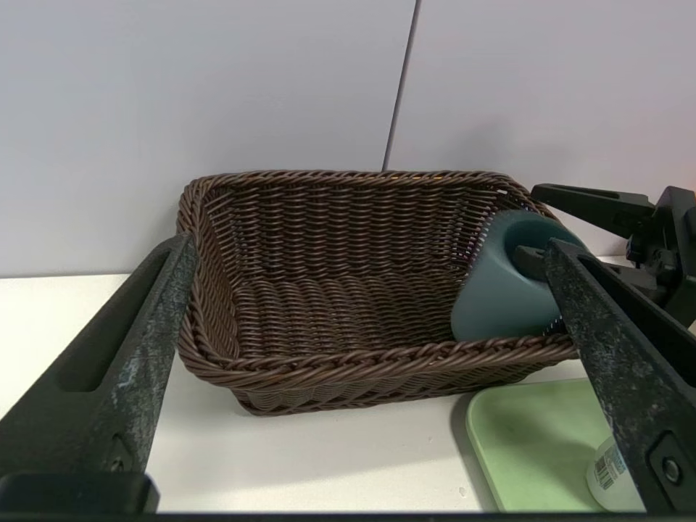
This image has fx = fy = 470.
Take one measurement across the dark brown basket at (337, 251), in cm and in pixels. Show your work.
Physical size: about 18.7 cm
Edges: (360, 172), (381, 402)
Size in pixels = sqrt((381 - 360)^2 + (402 - 172)^2) = 231 px
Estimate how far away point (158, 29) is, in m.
0.30
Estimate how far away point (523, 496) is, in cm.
30.7
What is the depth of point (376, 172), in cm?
40.2
